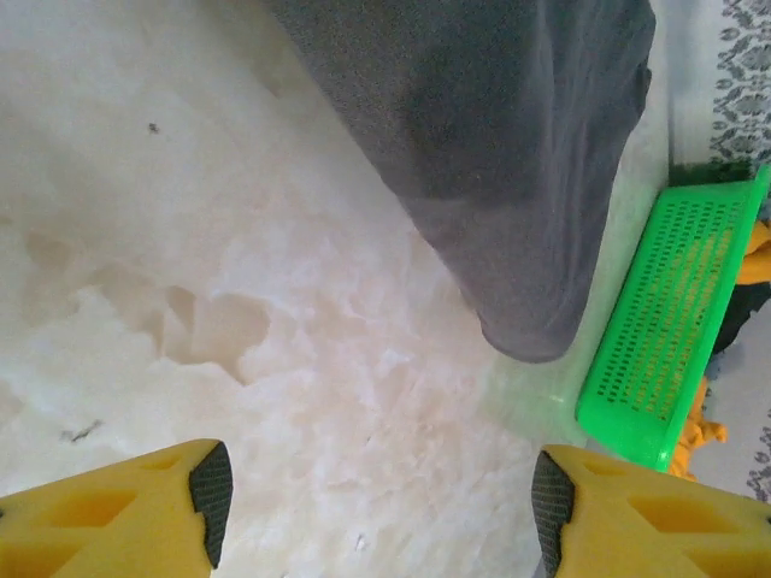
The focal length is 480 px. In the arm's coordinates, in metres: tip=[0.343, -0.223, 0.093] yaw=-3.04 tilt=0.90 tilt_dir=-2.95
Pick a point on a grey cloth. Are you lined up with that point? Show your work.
Grey cloth: pixel (494, 111)
Going straight down, the gripper lands at: (174, 346)
Gap right in the image ≈ 0.079 m
Gap up in the image ≈ 0.064 m
Image right, in the arm's axes = (cos(yaw), sin(yaw)) = (cos(-3.04), sin(-3.04)) = (-0.995, -0.101)
Image up, in the arm's axes = (-sin(yaw), cos(yaw)) = (0.101, -0.995)
Move = gap right × image right + gap up × image up = 0.079 × (-0.995, -0.101) + 0.064 × (0.101, -0.995) = (-0.072, -0.072) m
New position = tip + move = (0.343, -0.223) + (-0.072, -0.072) = (0.271, -0.295) m
Distance to move = √((-0.072)² + (-0.072)²) = 0.102 m
Lined up (within 0.02 m)? 0.102 ≥ 0.02, so no
